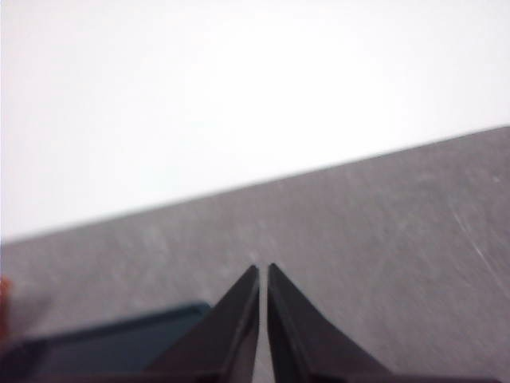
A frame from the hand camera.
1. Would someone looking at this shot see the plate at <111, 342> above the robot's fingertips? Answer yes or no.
no
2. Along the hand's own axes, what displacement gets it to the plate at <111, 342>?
left by 17.0 cm, down by 23.7 cm and forward by 21.6 cm
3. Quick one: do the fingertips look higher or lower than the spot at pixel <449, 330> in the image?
higher
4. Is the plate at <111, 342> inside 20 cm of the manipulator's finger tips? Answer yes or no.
no
